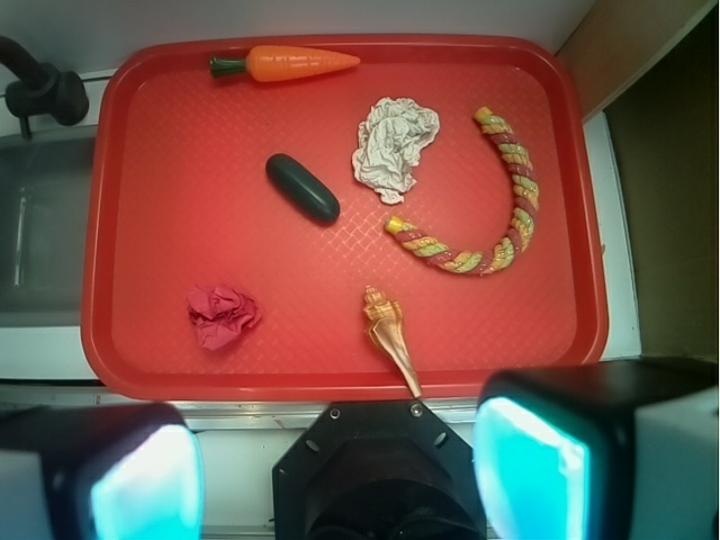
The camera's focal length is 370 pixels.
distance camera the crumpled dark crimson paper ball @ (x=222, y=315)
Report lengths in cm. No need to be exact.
Somewhere near 25 cm.
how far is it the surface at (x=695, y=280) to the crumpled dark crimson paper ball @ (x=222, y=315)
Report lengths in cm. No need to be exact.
Around 34 cm.
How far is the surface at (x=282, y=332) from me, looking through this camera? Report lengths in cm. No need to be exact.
Depth: 28 cm.
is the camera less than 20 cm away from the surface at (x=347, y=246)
No
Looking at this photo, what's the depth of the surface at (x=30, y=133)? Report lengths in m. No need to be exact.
I'd estimate 0.31 m.
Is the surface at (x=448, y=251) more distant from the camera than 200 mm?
Yes
